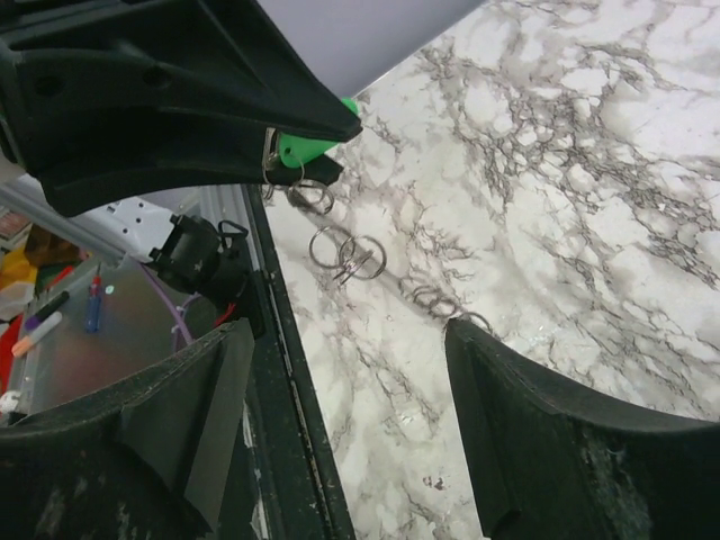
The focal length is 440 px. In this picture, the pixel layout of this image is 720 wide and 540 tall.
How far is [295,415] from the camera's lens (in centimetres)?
50.2

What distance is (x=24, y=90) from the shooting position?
13.4 centimetres

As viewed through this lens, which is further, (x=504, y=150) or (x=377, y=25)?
(x=377, y=25)

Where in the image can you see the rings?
(348, 252)

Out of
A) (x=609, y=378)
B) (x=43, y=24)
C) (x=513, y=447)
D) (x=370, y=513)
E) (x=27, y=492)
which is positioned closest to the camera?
(x=27, y=492)

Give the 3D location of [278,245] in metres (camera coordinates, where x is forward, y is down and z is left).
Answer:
(0.651, -0.040, 0.125)

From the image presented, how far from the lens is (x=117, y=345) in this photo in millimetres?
722

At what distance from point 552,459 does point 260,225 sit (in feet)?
2.204

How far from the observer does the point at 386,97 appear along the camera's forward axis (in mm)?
697

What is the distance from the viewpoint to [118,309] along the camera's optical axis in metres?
0.770

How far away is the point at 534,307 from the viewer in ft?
1.394

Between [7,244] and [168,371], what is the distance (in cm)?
283.3

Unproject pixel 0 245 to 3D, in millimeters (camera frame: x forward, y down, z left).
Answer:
(2258, -142, 1882)

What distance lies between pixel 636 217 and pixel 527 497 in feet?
1.391

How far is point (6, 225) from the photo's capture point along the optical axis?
2.261 metres

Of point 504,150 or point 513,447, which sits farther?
point 504,150

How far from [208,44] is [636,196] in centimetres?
41.5

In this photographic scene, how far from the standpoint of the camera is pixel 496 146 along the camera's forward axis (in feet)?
1.777
